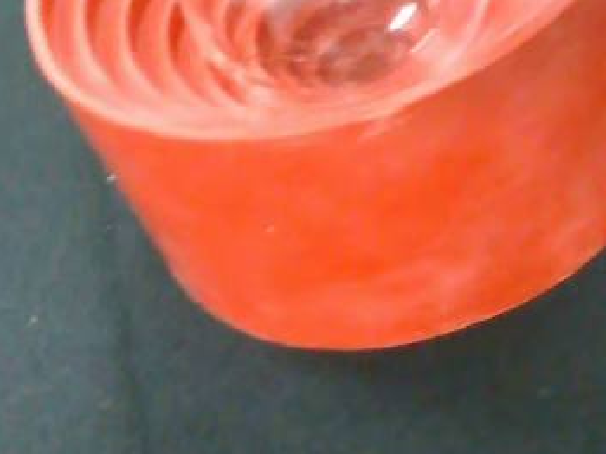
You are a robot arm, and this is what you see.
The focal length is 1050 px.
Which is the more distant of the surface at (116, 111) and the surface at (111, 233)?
The surface at (111, 233)
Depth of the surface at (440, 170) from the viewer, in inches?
5.4 in
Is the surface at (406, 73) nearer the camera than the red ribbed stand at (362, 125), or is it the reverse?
The red ribbed stand at (362, 125)
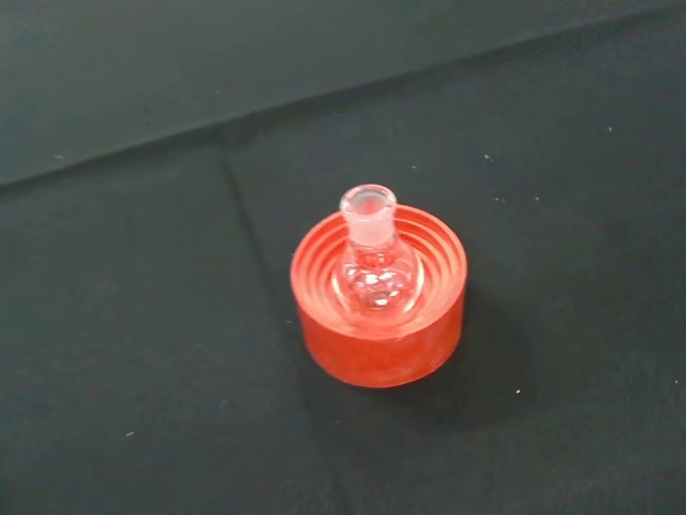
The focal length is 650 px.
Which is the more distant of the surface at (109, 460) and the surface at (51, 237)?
The surface at (51, 237)
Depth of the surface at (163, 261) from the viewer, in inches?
17.1 in
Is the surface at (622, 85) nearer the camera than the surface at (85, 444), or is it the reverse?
The surface at (85, 444)
